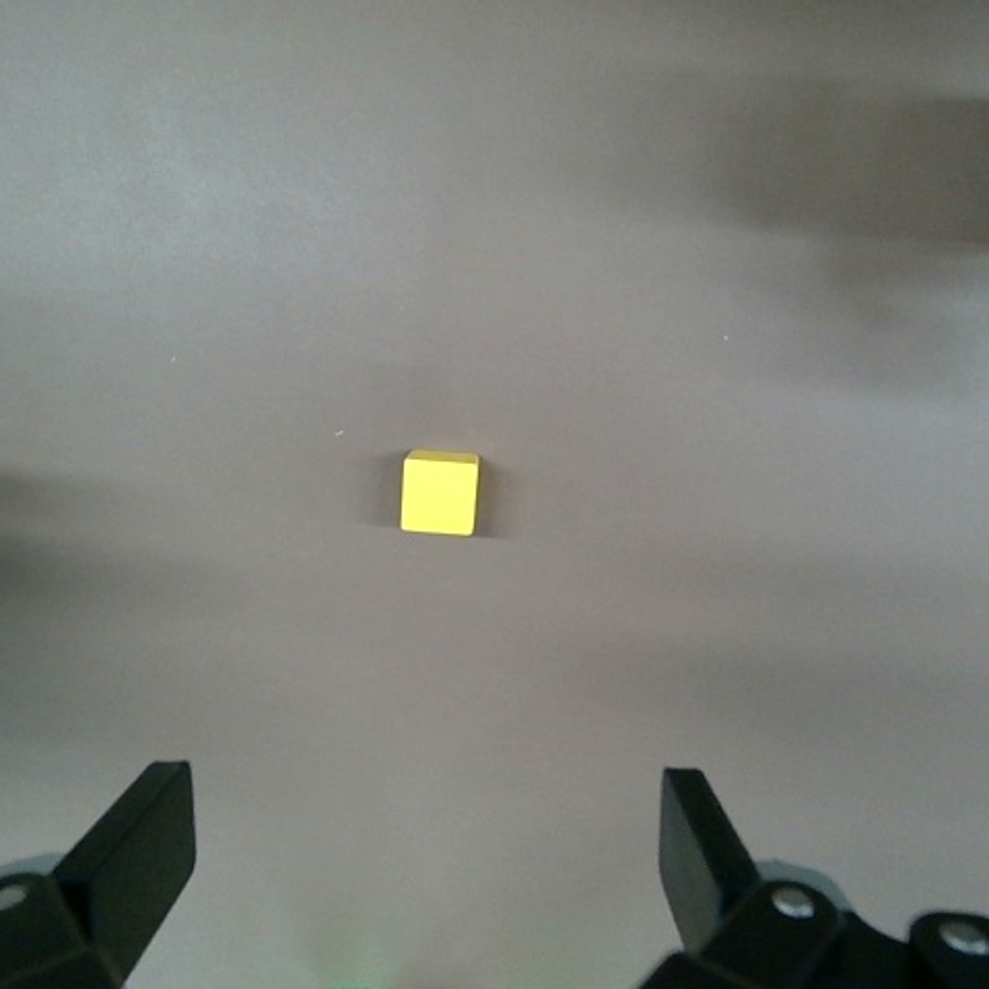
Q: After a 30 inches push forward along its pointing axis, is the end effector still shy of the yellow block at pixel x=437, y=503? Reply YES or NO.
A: NO.
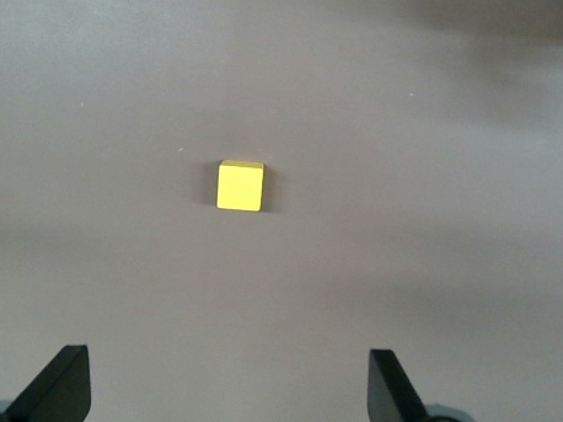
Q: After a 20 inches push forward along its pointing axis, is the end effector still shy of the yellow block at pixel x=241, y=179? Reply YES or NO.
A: NO.
